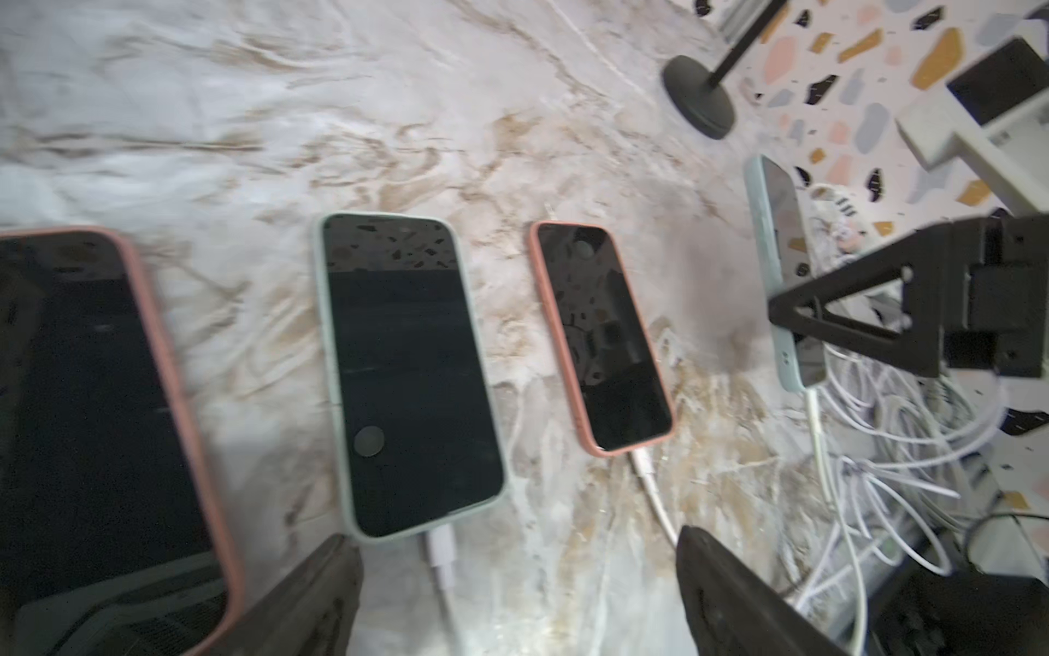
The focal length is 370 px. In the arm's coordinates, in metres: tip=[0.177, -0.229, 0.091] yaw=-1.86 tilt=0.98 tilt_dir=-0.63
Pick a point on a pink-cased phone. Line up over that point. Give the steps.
Pink-cased phone: pixel (544, 285)
Spot straight below the gripper: (438, 534)
Error right in the picture ≈ 0.056 m
Error up in the picture ≈ 0.132 m
Picture right, in the arm's axes = (cos(yaw), sin(yaw)) = (cos(-1.86), sin(-1.86)) = (-0.285, -0.958)
Picture up, in the arm's axes = (-sin(yaw), cos(yaw)) = (0.958, -0.285)
Move = error right * picture right + error up * picture up = 0.056 * (-0.285, -0.958) + 0.132 * (0.958, -0.285) = (0.110, -0.091) m
Target = tip + move = (0.177, -0.229) + (0.110, -0.091) = (0.287, -0.320) m
Distance to move = sqrt(0.110^2 + (-0.091)^2) = 0.143 m
Already lined up (within 0.02 m)? 0.143 >= 0.02, so no
